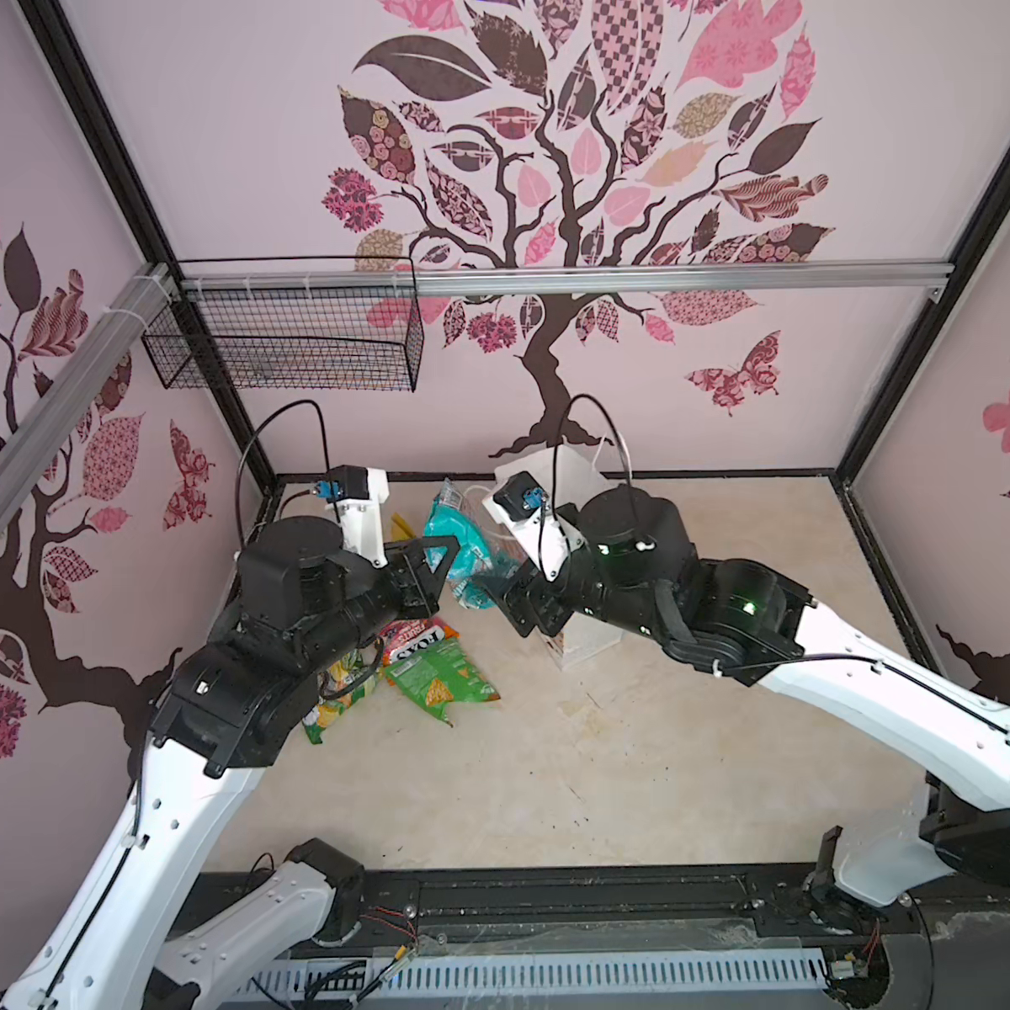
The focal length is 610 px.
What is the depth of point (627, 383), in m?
1.136
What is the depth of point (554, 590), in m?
0.537
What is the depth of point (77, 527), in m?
0.765
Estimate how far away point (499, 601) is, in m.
0.529
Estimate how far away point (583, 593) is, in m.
0.513
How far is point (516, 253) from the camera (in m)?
0.935
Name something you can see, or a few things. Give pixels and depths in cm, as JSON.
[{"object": "black wire basket", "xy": [339, 326], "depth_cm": 109.2}]
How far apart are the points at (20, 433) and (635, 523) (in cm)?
67.8
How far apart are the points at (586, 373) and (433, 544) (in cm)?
62.3
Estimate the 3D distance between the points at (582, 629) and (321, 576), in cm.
38.0
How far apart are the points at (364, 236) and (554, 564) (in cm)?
65.6
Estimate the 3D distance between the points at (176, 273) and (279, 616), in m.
0.754
